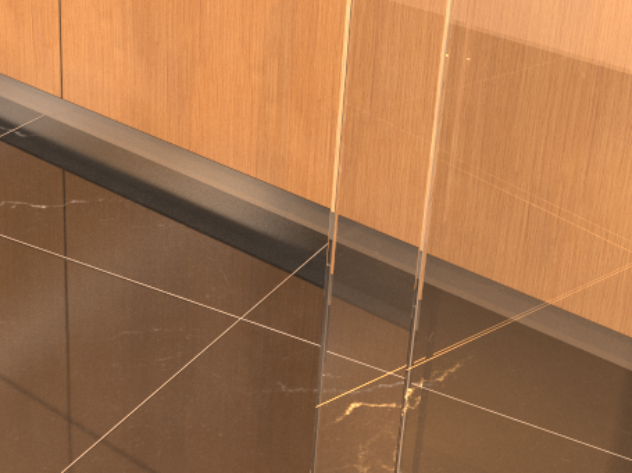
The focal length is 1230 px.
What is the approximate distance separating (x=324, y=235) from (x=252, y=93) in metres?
0.37

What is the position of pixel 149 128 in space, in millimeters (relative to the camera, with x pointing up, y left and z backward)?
(270, 416, -3050)

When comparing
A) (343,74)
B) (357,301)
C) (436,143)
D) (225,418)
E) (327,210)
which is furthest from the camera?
(327,210)

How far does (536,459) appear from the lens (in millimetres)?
993

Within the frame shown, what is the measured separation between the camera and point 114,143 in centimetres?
324

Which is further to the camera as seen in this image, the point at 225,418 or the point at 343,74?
the point at 225,418

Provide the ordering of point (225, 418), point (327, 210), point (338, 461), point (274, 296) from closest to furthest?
point (338, 461), point (225, 418), point (274, 296), point (327, 210)

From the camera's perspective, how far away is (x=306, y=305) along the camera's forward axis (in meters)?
2.58

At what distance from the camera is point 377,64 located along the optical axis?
996mm

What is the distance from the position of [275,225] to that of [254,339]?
19.4 inches

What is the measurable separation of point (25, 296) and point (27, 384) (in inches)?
12.4

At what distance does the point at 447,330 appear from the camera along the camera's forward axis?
101cm

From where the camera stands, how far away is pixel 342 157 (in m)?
1.05

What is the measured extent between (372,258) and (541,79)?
261mm

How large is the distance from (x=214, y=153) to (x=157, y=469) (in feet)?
3.38

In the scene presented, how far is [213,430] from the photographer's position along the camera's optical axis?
219 centimetres

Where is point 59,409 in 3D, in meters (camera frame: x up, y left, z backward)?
(-0.31, 0.46, -2.21)

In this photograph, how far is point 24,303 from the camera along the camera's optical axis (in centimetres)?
252

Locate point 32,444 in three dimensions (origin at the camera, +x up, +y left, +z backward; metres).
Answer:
(-0.36, 0.48, -2.12)

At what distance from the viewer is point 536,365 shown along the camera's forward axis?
3.15 ft

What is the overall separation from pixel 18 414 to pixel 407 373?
1.31 m

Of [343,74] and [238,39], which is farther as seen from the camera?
[238,39]
